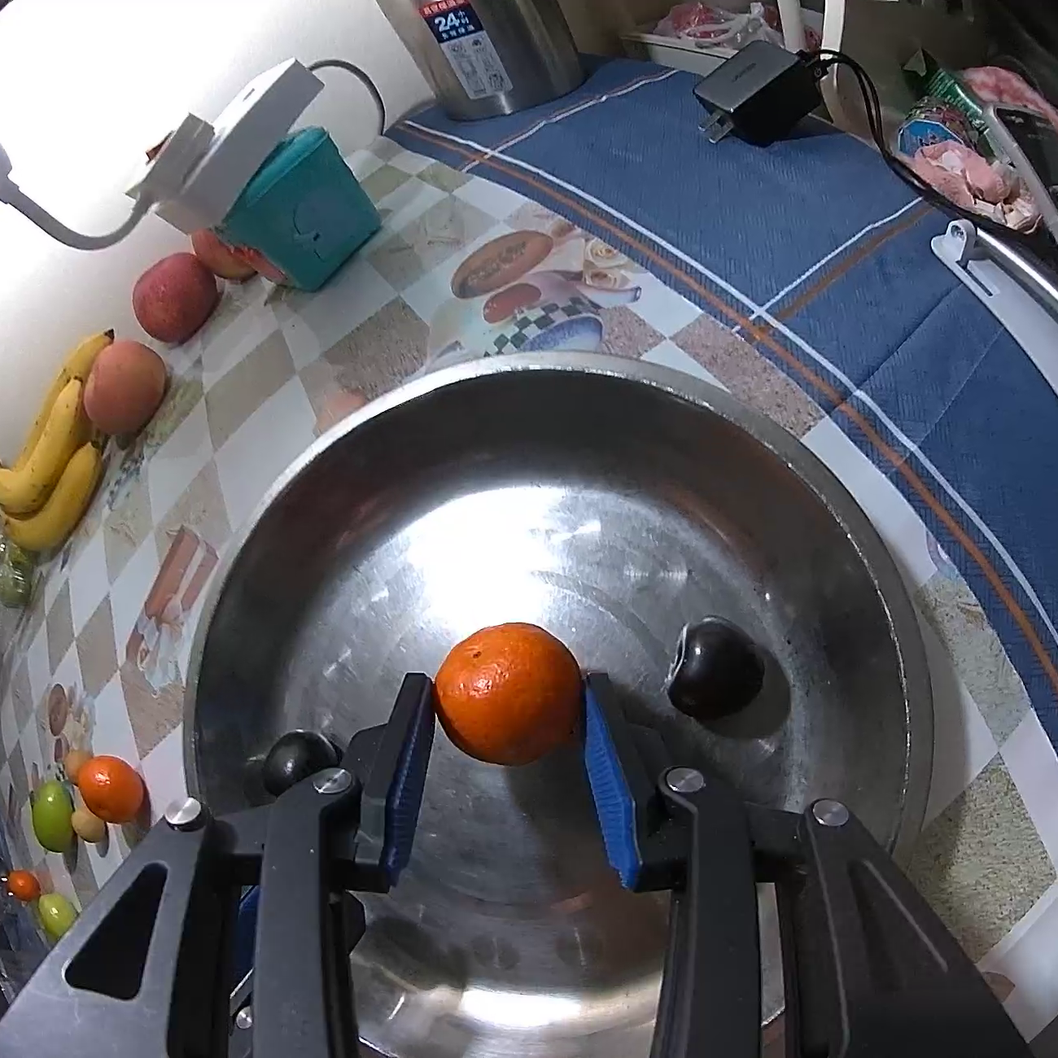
What's the orange mandarin near (508, 692)'s width (centimetres)? No need to be exact. Write numbers in words.

Four centimetres.

What's the z-distance of the wide steel bowl near (234, 587) from the camera (centimetres)? No need to be exact. Write numbers in words.

Seventeen centimetres.

The dark round fruit near (295, 758) or the orange mandarin near (508, 692): which one is nearer the camera?

The orange mandarin.

